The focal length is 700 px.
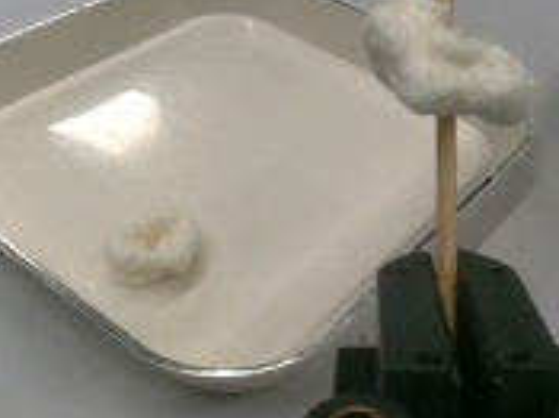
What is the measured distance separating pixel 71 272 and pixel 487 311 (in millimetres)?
133

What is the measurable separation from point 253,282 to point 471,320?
4.28 inches

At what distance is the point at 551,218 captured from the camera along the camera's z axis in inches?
8.25

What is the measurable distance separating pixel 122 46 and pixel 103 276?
0.354 feet

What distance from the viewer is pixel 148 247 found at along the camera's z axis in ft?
0.60

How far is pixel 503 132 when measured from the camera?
22.5cm

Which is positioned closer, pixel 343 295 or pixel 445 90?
pixel 445 90

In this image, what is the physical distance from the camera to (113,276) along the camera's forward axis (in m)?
0.19

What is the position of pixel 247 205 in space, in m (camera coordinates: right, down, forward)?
(-0.009, -0.001, 0.208)

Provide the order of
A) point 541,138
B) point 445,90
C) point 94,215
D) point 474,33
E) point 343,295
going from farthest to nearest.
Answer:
point 474,33
point 541,138
point 94,215
point 343,295
point 445,90

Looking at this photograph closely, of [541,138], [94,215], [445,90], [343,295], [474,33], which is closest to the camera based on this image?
[445,90]

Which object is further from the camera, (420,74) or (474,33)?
(474,33)

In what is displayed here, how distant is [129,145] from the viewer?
0.23 metres

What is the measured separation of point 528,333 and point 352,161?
0.15m

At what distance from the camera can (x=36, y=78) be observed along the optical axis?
24.4cm

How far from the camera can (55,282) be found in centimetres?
16.4

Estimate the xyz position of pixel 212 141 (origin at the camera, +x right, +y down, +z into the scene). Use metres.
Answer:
(-0.021, -0.021, 0.229)

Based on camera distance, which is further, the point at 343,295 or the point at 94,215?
the point at 94,215

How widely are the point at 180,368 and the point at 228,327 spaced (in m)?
0.03

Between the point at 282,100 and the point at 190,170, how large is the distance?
4.8 centimetres

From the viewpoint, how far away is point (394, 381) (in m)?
0.07

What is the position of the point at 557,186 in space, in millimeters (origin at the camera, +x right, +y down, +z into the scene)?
(92, -8, 220)

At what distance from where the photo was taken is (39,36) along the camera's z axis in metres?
0.24
